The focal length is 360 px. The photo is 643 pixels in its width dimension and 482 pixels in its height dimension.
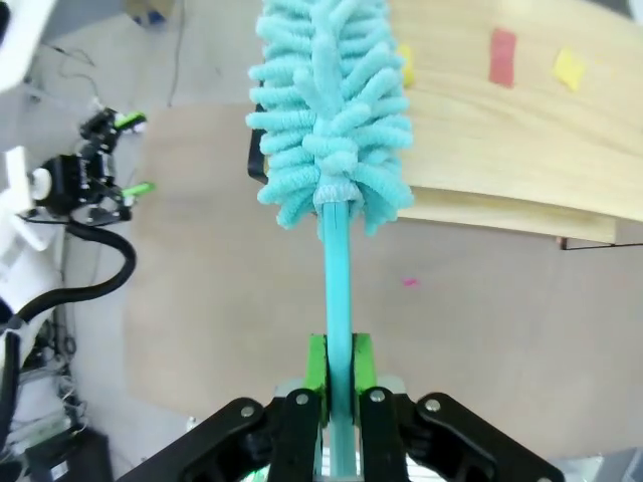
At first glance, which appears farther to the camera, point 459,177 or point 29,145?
point 29,145

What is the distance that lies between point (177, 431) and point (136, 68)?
6.373ft

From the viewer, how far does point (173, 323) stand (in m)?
0.626

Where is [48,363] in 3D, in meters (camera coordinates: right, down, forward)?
(-1.543, 0.643, 1.572)

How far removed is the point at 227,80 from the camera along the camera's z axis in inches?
60.17

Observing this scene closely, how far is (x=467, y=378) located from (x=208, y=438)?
554 millimetres

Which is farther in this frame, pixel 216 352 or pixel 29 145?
pixel 29 145

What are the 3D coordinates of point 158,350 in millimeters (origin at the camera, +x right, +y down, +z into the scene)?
(-313, 195, 633)

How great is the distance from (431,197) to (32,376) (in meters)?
2.158

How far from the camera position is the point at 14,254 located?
360 mm

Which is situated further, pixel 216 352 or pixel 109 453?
pixel 109 453

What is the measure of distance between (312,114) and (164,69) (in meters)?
1.909

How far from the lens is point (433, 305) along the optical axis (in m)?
0.552

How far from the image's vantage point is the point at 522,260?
1.730 feet

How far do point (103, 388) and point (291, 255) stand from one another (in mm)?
1752

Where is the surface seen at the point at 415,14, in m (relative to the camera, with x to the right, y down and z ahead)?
(0.072, -0.177, 0.226)

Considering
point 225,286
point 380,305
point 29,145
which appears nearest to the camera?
point 380,305

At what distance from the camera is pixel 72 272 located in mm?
1713

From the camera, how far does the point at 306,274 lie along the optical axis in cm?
58.6

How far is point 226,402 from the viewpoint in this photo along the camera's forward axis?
0.609 metres

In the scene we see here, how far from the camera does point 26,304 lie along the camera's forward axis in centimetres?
37.0

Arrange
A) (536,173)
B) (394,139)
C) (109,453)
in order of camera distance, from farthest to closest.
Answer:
1. (109,453)
2. (536,173)
3. (394,139)

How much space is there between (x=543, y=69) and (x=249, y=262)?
0.510 m
